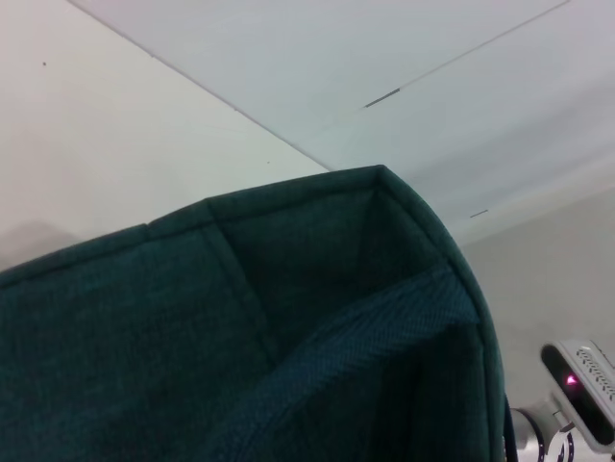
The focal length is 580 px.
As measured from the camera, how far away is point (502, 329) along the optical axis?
1.505m

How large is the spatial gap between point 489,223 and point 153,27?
1.105m

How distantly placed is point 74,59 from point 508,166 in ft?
2.643

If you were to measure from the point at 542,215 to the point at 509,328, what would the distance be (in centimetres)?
29.8

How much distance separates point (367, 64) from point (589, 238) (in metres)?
1.088

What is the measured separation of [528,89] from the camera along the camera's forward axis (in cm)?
73.7

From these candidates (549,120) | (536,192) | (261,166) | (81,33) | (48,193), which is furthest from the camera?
(536,192)

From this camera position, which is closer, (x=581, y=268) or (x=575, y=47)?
(x=575, y=47)

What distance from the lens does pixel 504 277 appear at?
1500mm

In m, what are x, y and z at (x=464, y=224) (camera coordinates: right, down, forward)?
(0.370, -0.020, 1.331)

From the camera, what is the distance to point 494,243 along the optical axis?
1.504 m

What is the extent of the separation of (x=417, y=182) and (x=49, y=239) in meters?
0.728

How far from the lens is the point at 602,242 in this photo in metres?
1.433

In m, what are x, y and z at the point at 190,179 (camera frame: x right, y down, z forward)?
(-0.089, -0.044, 0.472)

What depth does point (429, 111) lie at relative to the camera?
717 millimetres

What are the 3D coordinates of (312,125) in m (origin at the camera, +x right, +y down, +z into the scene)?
(0.013, -0.124, 0.670)

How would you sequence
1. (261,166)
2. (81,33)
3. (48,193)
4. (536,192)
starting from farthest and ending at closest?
(536,192) > (261,166) > (81,33) > (48,193)

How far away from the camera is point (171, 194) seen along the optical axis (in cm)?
43.9

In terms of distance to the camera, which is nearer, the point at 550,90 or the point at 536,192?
the point at 550,90

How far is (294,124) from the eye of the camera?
0.656 meters

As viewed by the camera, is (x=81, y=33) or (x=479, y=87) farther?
(x=479, y=87)

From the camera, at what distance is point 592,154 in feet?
3.588

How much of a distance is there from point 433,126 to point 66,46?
501mm
